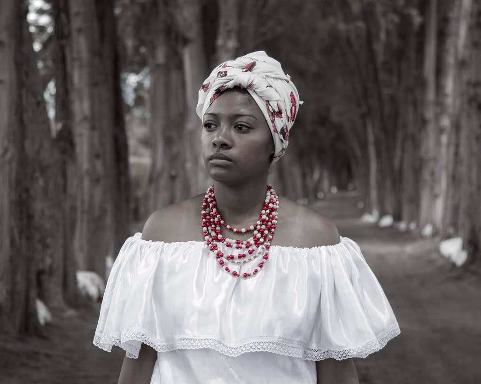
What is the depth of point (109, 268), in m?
9.93
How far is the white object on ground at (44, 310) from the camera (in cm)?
725.0
